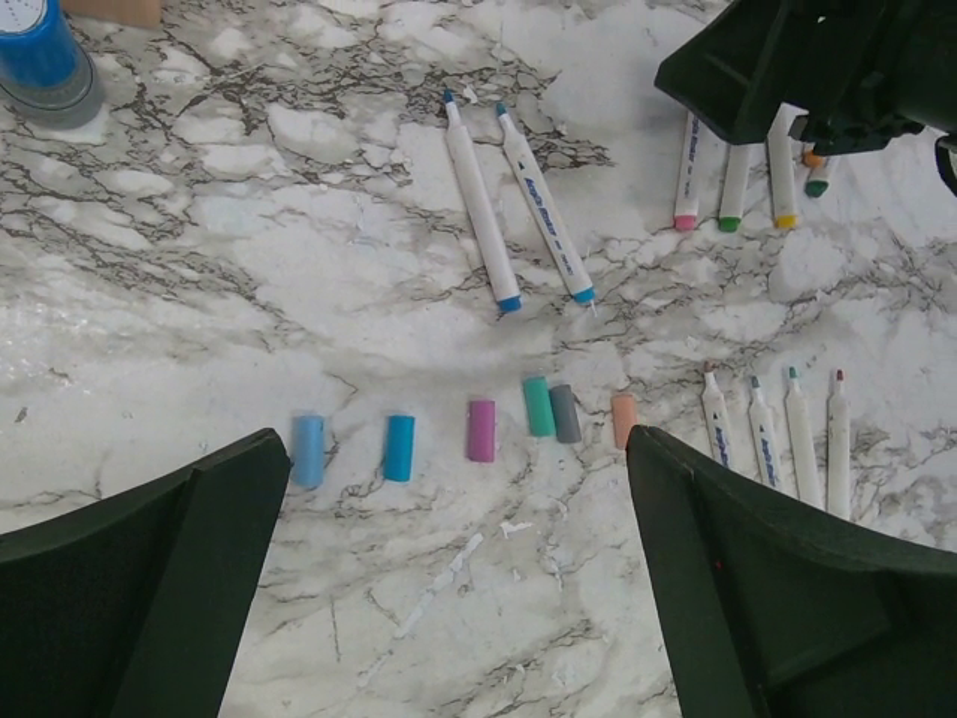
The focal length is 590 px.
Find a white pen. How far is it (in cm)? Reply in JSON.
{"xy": [476, 198], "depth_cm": 29.1}
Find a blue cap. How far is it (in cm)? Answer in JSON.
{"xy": [399, 434], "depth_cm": 27.6}
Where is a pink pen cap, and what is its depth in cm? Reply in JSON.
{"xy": [480, 449], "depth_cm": 29.1}
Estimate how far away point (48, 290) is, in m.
0.224
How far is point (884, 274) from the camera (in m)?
0.437
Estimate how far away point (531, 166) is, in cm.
30.0
